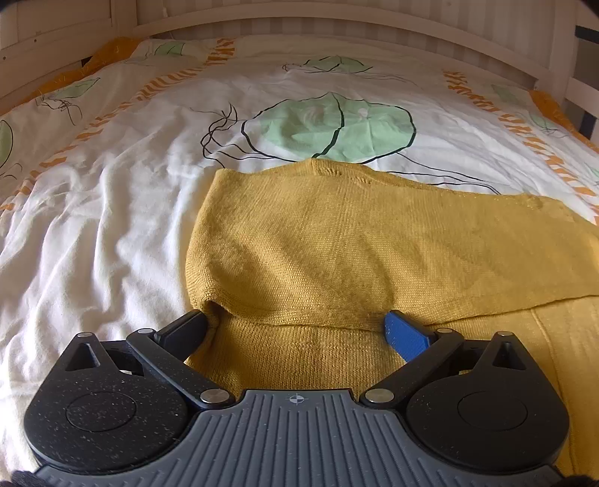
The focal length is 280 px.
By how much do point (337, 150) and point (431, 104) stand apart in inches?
12.70

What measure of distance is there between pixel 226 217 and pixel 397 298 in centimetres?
12.0

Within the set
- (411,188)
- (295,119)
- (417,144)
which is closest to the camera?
(411,188)

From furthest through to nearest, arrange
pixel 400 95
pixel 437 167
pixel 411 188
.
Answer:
pixel 400 95, pixel 437 167, pixel 411 188

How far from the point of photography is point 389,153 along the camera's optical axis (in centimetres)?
27.6

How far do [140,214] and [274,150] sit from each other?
15.6 cm

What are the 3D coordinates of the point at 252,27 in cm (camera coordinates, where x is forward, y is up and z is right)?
(84.0, 88.5, -17.8)

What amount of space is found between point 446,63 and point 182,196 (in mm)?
1107

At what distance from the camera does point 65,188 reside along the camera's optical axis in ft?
0.734

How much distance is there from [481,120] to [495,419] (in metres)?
0.571

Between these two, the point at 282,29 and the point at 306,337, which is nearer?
the point at 306,337

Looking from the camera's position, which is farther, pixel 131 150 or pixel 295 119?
pixel 295 119

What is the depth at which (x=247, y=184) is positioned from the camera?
0.219 meters

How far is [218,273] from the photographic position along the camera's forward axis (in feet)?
0.487

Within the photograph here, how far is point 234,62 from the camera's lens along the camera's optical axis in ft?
2.416

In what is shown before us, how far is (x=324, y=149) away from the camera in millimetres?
289

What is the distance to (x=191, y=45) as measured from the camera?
31.41 inches

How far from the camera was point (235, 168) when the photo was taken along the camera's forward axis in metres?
0.260

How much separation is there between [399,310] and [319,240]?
6.5 centimetres

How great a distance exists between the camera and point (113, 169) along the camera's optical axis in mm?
239

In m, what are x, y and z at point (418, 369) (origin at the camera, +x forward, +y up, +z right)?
(0.069, -0.034, 0.034)

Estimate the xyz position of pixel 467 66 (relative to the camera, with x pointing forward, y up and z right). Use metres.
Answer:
(0.773, 0.735, 0.681)

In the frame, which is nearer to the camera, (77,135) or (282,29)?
(77,135)
